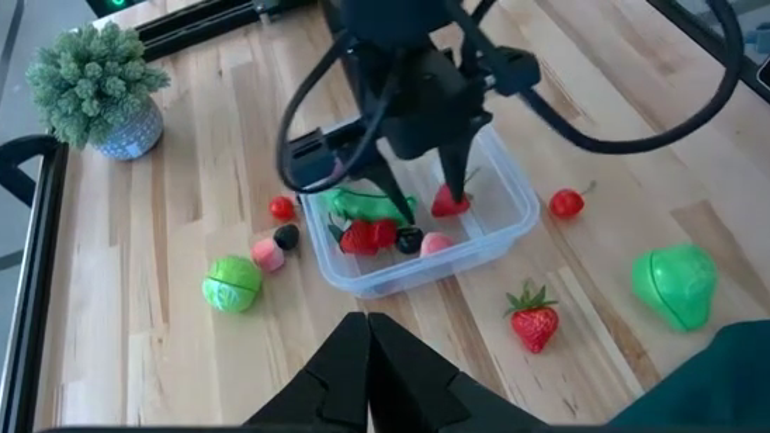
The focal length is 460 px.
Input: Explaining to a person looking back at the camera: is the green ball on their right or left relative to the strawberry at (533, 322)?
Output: Right.
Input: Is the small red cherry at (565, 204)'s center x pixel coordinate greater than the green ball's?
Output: Yes.
